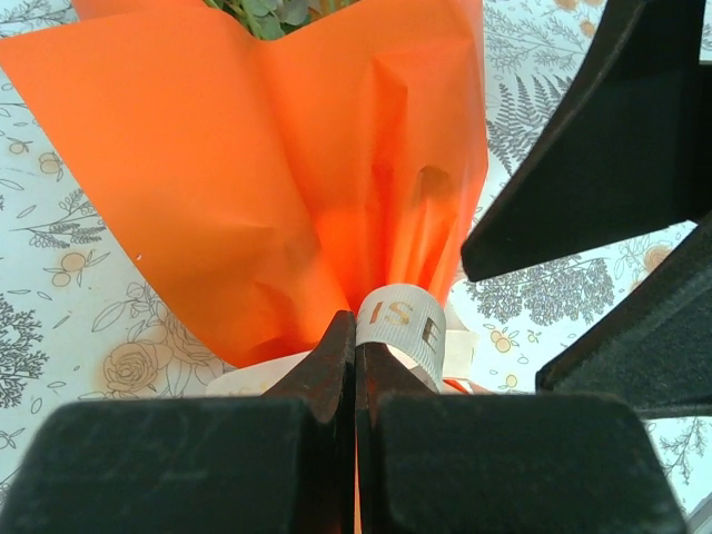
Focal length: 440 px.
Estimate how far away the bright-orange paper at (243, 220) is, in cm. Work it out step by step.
True size: about 15.8 cm
Opposite edges: (243, 28), (243, 365)
Size in pixels = 365 - 28 = 337 px
Distance from the camera = focal length * true size / size in pixels = 440 * 15.8 / 337 = 20.6 cm
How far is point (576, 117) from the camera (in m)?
0.12
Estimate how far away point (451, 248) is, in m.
0.23
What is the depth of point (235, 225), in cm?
17.5
